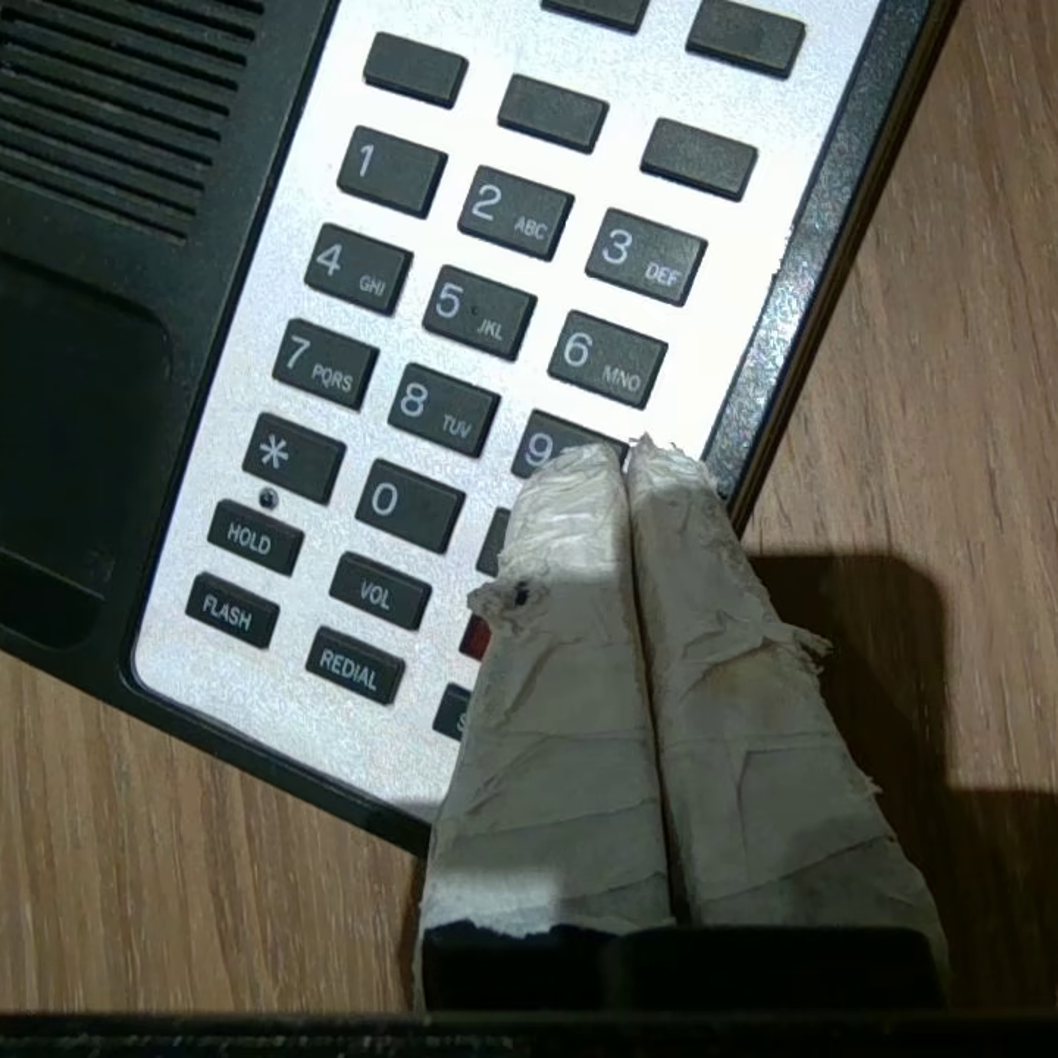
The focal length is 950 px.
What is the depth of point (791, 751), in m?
0.081
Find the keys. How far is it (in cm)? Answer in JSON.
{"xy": [450, 310], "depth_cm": 14.0}
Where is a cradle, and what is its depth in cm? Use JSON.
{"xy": [38, 382], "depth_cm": 16.6}
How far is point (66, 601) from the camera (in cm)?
16.7
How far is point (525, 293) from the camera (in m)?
0.138
